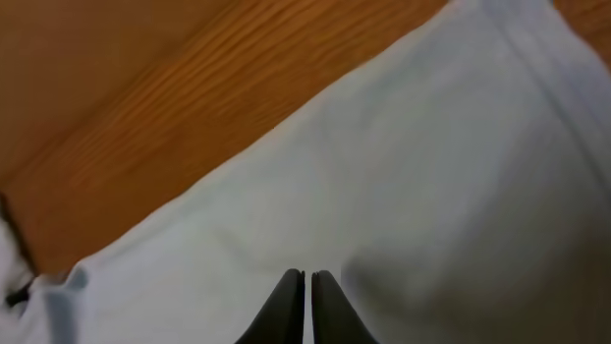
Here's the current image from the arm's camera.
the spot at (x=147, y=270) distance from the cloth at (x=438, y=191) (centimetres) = 18
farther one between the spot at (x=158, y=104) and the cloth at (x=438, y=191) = spot at (x=158, y=104)
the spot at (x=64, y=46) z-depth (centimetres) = 23
